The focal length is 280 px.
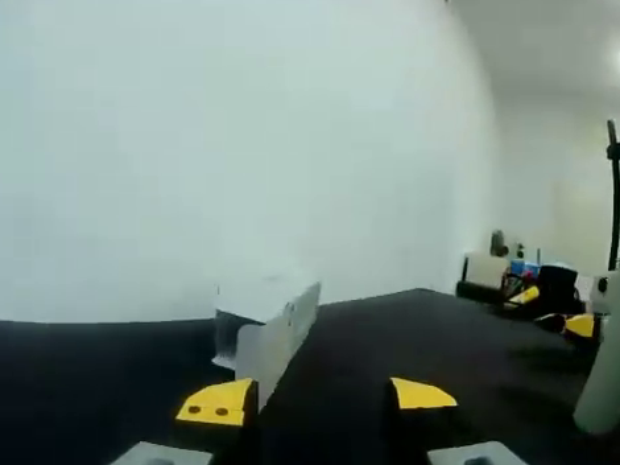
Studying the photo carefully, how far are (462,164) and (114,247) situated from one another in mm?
1236

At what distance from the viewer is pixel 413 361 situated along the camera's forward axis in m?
0.265

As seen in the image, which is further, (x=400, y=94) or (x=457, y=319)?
(x=400, y=94)

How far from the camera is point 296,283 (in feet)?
0.988

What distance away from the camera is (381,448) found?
12.6 cm

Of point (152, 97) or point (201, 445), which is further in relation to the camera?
point (152, 97)

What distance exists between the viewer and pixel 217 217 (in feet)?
1.093

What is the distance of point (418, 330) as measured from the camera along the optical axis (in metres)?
0.375

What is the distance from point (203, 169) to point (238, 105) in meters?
0.101

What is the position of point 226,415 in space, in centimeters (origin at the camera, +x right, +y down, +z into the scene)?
(-2.8, 5.8, 7.3)

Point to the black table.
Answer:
(46, 378)

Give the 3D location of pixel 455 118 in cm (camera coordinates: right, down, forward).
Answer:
(60.4, -49.4, 98.7)

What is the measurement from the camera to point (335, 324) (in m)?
0.375

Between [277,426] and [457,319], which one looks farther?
[457,319]

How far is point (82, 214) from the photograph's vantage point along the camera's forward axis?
0.705 feet

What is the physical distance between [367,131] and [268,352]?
49.9 cm

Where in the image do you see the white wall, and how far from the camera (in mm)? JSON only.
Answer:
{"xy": [151, 111], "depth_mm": 255}

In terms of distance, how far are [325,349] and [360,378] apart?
66 millimetres

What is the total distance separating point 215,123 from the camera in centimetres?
31.6
